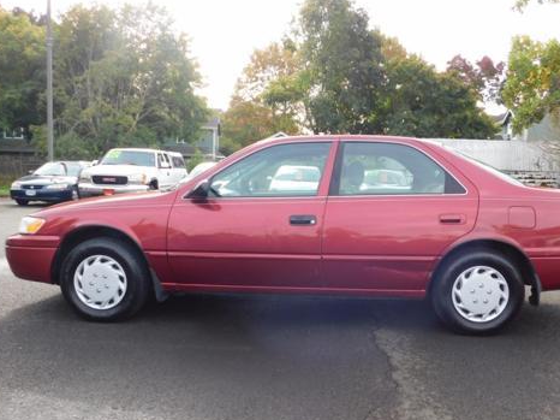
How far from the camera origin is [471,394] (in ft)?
10.1

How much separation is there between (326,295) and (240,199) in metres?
1.02

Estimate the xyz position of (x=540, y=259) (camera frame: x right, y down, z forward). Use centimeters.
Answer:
(200, 38, 403)

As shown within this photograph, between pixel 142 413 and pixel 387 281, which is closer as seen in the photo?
pixel 142 413

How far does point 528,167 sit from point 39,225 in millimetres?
24459

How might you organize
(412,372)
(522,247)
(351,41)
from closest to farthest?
(412,372) → (522,247) → (351,41)

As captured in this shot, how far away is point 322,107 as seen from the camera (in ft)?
118

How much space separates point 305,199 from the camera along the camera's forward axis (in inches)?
165

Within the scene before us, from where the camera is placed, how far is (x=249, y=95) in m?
50.4

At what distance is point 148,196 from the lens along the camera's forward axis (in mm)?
4645

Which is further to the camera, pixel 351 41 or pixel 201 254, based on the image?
pixel 351 41

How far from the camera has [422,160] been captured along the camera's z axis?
4.28 meters

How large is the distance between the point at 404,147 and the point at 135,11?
98.6 feet

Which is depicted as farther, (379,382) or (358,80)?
(358,80)

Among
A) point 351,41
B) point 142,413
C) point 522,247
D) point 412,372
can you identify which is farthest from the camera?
point 351,41

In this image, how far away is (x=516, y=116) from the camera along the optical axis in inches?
899

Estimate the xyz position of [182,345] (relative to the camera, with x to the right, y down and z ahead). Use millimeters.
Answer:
(-713, 993, 3950)

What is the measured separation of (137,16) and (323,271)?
30356 mm

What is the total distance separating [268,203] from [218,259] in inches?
23.4

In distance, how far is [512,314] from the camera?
13.5 feet

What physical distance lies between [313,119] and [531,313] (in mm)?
33329

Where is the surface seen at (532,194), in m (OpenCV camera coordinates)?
(1.98, -0.12, 4.11)

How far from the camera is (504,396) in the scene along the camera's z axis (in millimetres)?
3041
